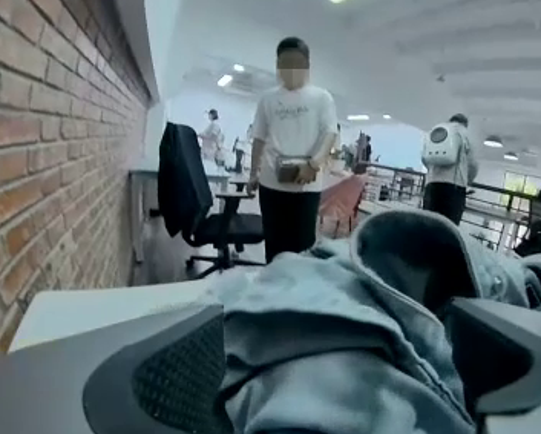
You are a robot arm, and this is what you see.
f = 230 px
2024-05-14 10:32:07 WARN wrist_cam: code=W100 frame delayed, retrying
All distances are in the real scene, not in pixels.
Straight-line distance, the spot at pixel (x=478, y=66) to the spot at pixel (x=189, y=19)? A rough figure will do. 15ft
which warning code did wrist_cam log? W100
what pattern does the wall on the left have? It's reddish-brown brick with lighter mortar lines between the bricks.
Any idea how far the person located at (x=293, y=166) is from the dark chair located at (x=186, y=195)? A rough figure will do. 2ft
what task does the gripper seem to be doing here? It seems to be handling a bluish piece of clothing on a white table, maybe to fold or pick it up.
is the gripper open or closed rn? open, jaws wide apart
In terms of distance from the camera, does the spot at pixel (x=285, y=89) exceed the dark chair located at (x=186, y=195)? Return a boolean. false
